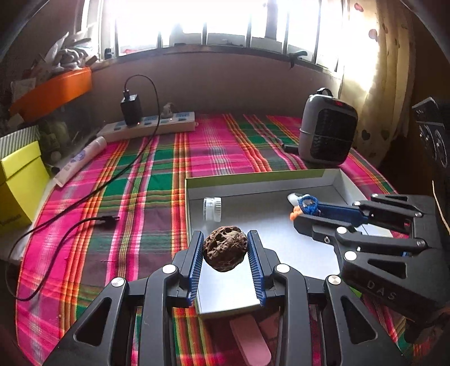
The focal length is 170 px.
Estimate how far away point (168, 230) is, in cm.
18.4
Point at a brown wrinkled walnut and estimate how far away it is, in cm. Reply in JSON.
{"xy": [225, 245], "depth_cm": 10.1}
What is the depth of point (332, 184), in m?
0.26
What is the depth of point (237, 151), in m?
0.32
